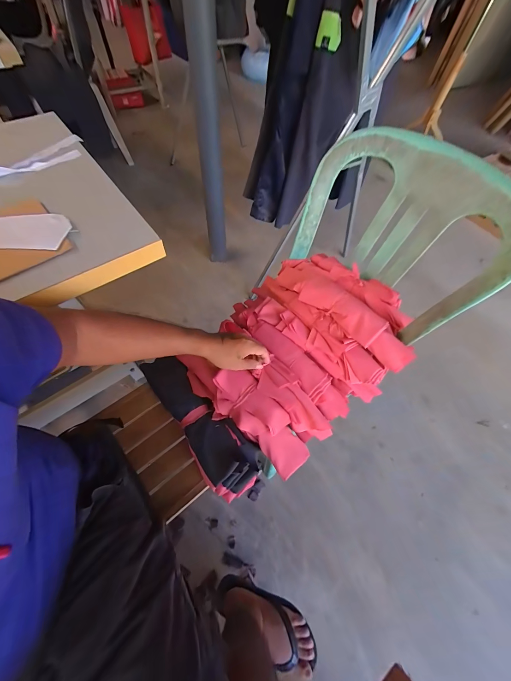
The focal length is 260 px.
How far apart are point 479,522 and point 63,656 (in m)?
1.124

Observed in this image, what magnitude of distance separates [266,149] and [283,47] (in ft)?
0.946

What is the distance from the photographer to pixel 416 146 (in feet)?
1.623

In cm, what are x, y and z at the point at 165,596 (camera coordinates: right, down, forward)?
(-10.9, 31.0, 30.4)

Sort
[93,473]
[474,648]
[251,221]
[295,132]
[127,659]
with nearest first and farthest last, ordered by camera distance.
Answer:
[127,659] < [93,473] < [474,648] < [295,132] < [251,221]

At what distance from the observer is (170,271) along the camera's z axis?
1.496 meters

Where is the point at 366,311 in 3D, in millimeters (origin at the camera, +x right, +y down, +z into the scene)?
(233, -60, 554)

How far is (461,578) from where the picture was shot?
0.800m

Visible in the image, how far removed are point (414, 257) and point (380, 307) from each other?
0.121 metres

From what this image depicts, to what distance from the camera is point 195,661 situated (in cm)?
27.3

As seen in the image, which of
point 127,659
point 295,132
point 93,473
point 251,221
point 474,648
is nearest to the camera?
point 127,659

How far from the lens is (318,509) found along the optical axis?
2.786 ft

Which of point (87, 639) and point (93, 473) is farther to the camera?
point (93, 473)

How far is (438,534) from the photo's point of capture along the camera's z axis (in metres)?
0.825

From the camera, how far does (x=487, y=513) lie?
86.9 cm

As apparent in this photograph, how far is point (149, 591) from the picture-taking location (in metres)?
0.307

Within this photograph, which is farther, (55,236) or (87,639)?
(55,236)

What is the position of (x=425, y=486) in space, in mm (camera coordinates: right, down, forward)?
(584, 503, 898)

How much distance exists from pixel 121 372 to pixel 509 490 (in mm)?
1431

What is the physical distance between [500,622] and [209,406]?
105.3 centimetres

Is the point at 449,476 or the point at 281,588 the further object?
the point at 449,476

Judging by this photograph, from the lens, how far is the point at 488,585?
78.1 cm

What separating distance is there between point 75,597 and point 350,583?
821 mm
